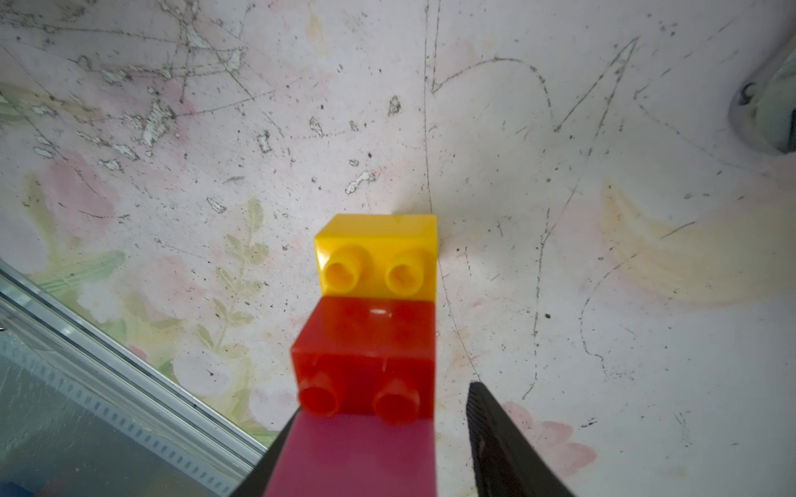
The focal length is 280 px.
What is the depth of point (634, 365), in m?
0.20
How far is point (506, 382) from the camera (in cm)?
22.7
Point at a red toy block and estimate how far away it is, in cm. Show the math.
Position in the image: (363, 347)
Opposite edges: (292, 357), (434, 364)
Size in the image = √((434 − 292)² + (364 − 357)²) = 142 px
Physical size ≈ 3.1 cm
Depth = focal length × physical size ÷ size in the image = 280 × 3.1 ÷ 142 = 6.1 cm
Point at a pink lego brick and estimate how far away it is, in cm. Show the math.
Position in the image: (346, 456)
Opposite edges: (280, 454), (434, 454)
Size in the image = 434 − 280 = 154 px
Physical size ≈ 3.3 cm
Depth = focal length × physical size ÷ size in the image = 280 × 3.3 ÷ 154 = 6.0 cm
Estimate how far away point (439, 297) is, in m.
0.21
